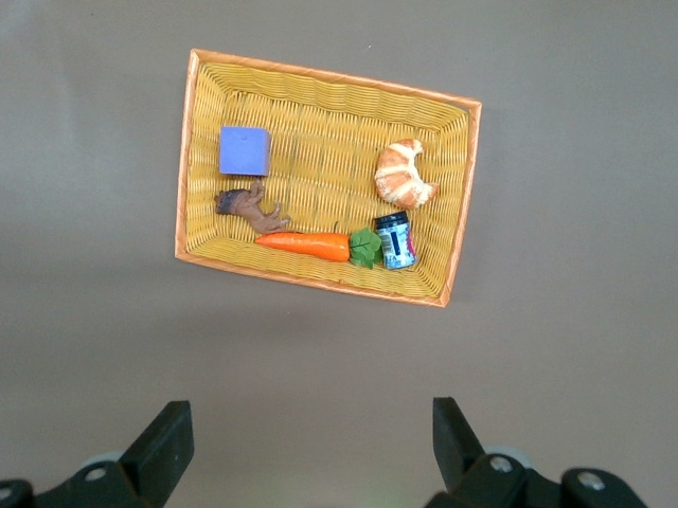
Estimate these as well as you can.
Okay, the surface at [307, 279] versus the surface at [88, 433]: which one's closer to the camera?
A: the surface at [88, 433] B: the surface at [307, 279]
B
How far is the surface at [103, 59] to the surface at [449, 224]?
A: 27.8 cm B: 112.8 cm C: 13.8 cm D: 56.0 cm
D
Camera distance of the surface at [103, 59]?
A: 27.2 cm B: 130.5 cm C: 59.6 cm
C
